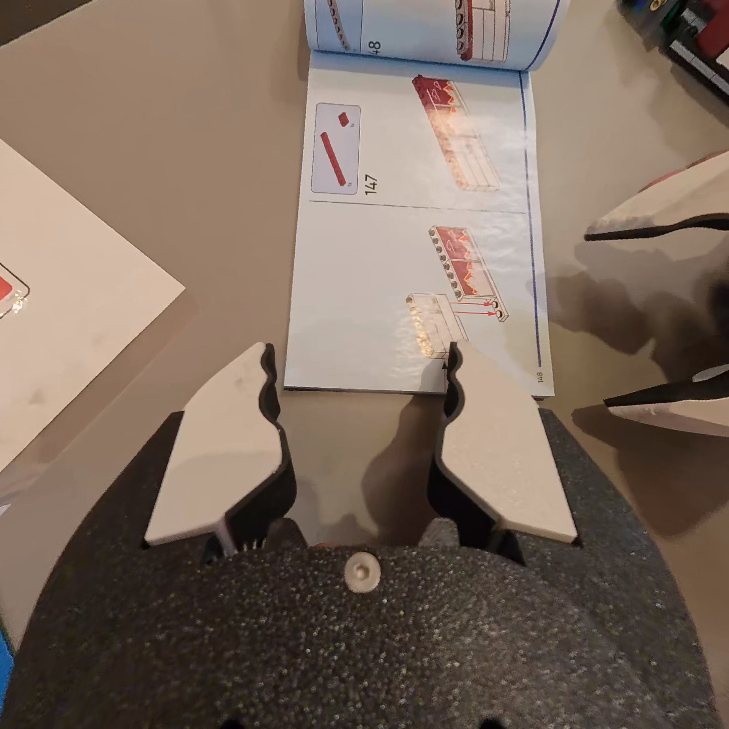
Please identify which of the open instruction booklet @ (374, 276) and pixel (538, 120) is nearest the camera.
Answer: Weighing the open instruction booklet @ (374, 276) against pixel (538, 120) for camera distance, the nearer is the open instruction booklet @ (374, 276).
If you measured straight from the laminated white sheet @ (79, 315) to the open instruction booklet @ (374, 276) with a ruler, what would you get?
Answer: The distance separating the laminated white sheet @ (79, 315) and the open instruction booklet @ (374, 276) is roughly 14.1 centimetres.
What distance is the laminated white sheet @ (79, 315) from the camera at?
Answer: The distance between the camera and the laminated white sheet @ (79, 315) comes out to 14.4 centimetres.
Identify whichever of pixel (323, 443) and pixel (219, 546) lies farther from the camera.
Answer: Measured from the camera, the farther of pixel (323, 443) and pixel (219, 546) is pixel (323, 443).
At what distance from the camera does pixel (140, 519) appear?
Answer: The scene depth at pixel (140, 519) is 6.1 centimetres.
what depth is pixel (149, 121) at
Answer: From where the picture was taken, pixel (149, 121) is about 16.3 centimetres away.
